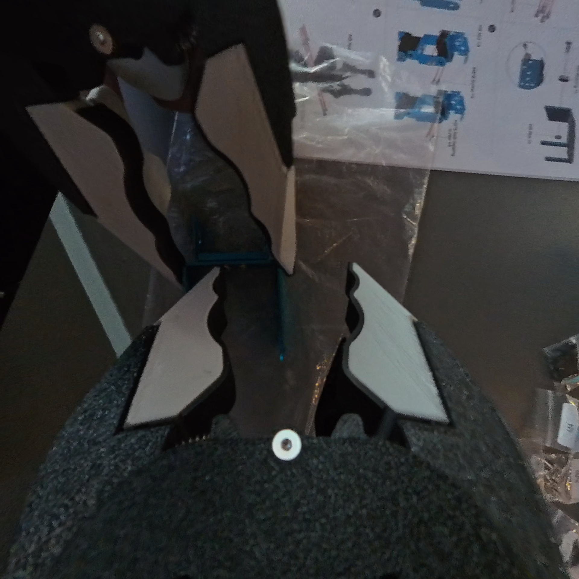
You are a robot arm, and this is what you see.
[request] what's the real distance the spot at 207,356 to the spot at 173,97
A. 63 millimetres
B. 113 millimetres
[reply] B. 113 millimetres
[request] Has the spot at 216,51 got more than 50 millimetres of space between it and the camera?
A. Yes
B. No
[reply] A. Yes
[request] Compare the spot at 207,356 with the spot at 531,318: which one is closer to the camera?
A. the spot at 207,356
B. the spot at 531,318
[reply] A. the spot at 207,356
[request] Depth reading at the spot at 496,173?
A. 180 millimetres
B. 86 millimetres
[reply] A. 180 millimetres
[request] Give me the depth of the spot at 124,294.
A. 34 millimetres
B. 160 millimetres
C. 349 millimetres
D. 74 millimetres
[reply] B. 160 millimetres
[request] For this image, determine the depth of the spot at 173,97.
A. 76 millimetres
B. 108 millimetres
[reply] B. 108 millimetres
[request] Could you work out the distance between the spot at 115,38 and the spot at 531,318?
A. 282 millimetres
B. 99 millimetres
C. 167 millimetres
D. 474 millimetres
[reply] A. 282 millimetres
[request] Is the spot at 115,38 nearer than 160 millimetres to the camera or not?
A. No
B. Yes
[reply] B. Yes
